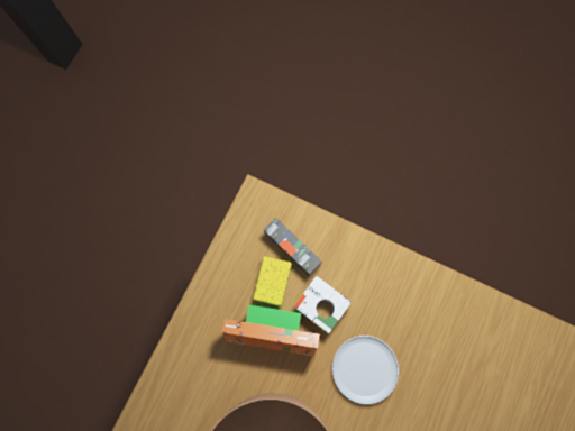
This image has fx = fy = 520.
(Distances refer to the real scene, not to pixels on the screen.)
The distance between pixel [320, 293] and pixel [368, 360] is 16.7 centimeters.
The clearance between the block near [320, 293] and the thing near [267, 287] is 2.5 centimeters.
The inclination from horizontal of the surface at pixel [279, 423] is 0 degrees.
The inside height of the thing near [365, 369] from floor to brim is 0.9 centimeters.
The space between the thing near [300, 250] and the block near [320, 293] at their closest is 1.2 centimeters.
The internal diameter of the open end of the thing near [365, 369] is 12.7 centimeters.
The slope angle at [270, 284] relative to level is 0 degrees.
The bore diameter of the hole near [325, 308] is 3.8 centimeters.
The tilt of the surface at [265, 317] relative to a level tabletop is 0 degrees.
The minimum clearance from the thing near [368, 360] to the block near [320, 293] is 3.5 centimeters.
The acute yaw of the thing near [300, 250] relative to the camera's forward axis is 44 degrees.
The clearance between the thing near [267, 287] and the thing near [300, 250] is 0.8 centimeters.
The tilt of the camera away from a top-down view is 14 degrees.
